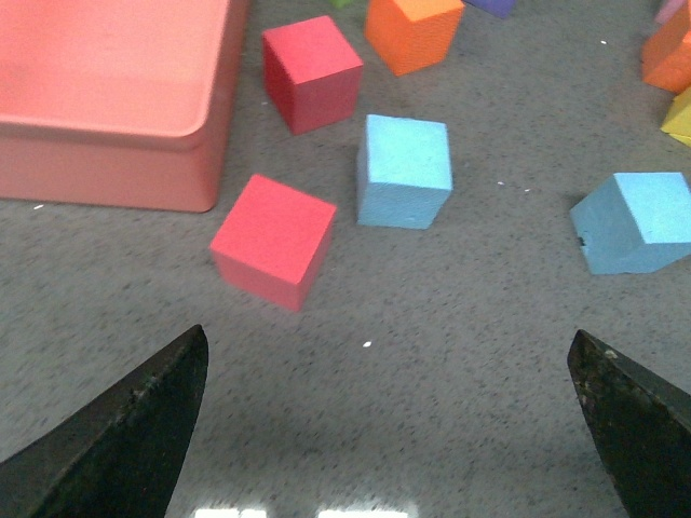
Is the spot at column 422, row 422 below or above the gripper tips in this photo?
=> below
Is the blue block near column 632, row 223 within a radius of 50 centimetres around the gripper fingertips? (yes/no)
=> yes
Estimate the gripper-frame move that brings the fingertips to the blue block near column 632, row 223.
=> right 20.0 centimetres, down 6.0 centimetres, forward 20.6 centimetres
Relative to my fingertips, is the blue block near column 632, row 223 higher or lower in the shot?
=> higher
